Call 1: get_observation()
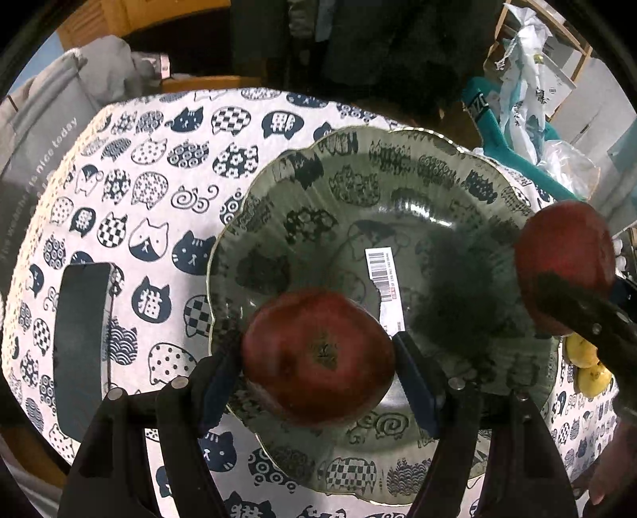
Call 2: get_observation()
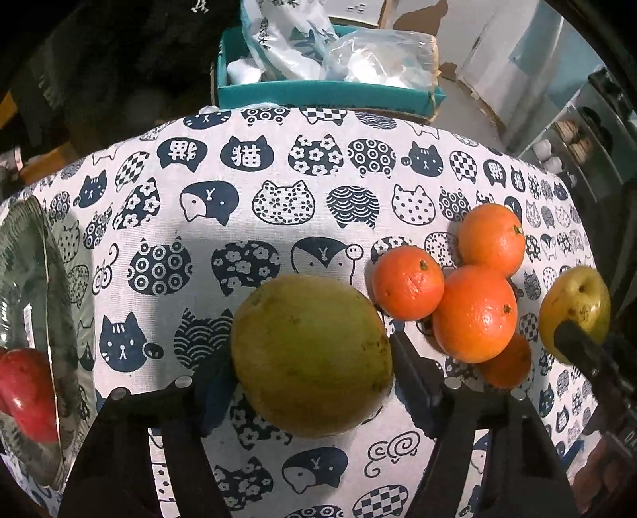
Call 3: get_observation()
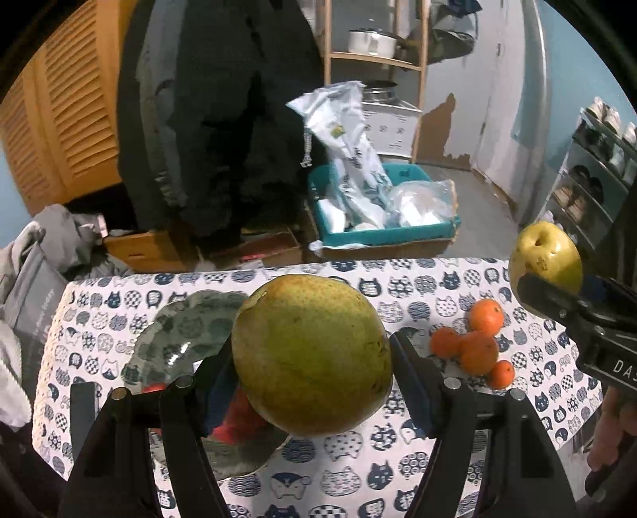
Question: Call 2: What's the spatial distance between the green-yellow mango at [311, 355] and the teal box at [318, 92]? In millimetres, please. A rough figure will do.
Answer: 312

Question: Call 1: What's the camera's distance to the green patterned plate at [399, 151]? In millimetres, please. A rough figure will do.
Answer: 187

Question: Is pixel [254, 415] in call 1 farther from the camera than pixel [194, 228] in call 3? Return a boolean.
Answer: false

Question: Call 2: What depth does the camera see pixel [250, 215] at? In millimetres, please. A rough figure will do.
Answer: 151

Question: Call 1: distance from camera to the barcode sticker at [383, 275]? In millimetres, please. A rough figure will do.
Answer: 173

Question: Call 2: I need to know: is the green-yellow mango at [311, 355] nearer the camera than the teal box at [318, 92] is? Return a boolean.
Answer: true

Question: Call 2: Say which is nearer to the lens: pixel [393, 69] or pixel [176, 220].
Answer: pixel [176, 220]

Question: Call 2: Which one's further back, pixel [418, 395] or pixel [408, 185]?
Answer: pixel [408, 185]

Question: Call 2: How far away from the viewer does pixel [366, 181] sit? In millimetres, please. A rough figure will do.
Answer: 178

